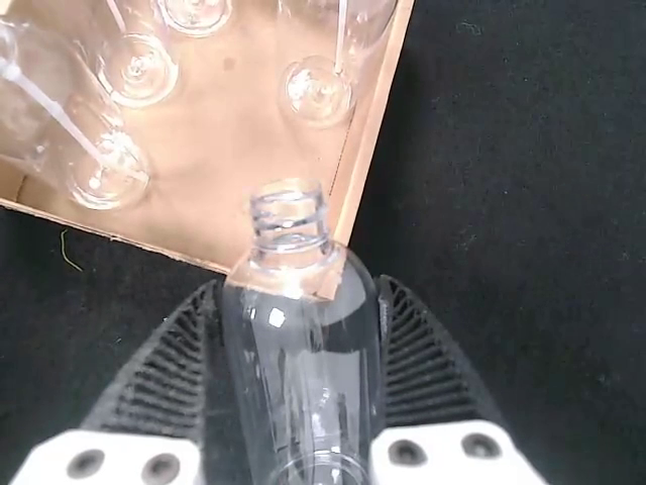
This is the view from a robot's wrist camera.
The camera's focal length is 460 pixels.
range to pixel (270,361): 12.5 centimeters
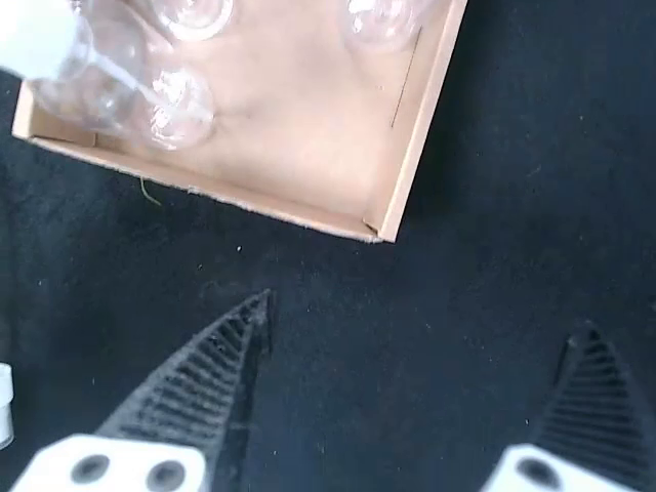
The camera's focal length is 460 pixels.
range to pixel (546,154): 23.3 centimeters
